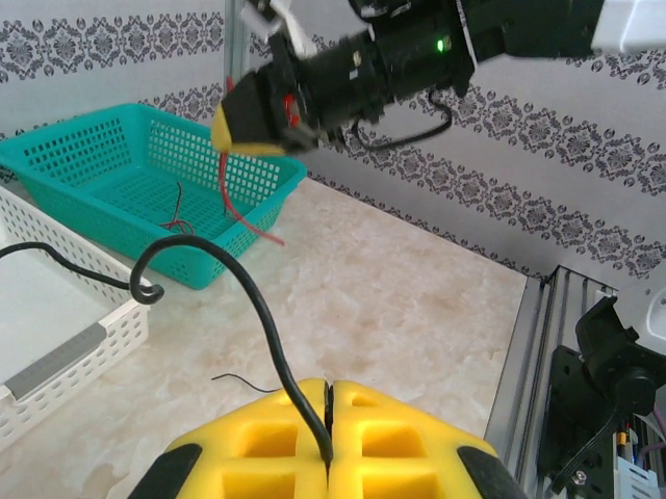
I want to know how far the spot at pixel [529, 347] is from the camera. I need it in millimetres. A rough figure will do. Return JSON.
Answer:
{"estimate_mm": 558}
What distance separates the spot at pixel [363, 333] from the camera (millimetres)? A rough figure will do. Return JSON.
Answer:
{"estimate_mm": 520}
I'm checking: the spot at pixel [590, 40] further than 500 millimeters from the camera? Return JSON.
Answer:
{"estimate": false}
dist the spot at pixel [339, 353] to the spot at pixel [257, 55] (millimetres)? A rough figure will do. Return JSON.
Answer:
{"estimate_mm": 641}
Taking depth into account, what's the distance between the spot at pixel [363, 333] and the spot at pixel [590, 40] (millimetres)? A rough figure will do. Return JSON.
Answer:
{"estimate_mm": 381}
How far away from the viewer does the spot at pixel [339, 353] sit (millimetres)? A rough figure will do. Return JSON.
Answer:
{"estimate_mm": 488}
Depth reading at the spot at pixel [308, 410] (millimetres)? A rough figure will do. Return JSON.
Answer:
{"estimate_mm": 74}
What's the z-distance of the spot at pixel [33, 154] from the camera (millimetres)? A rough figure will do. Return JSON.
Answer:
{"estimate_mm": 556}
